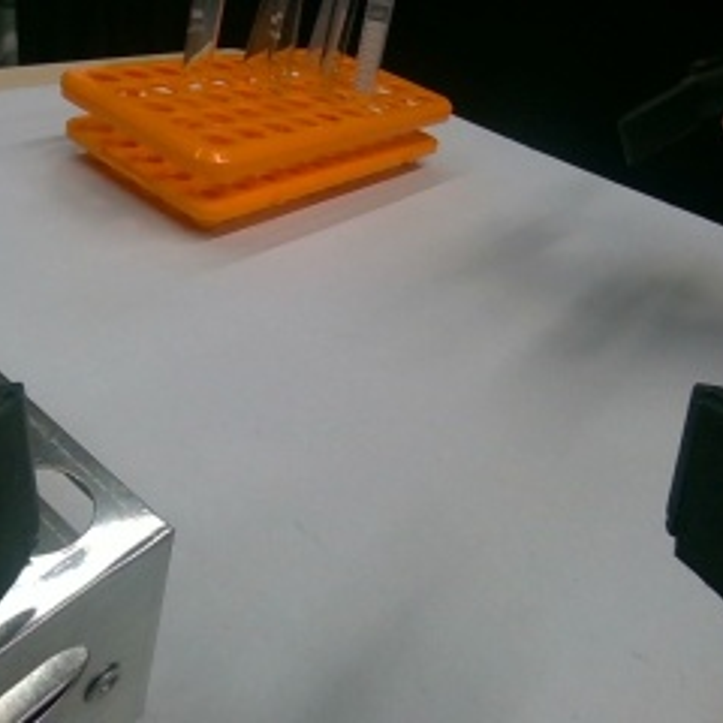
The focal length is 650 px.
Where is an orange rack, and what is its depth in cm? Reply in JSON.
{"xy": [236, 137], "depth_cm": 32.8}
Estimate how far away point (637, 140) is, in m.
0.329
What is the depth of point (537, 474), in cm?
25.0
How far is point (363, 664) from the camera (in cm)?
17.7
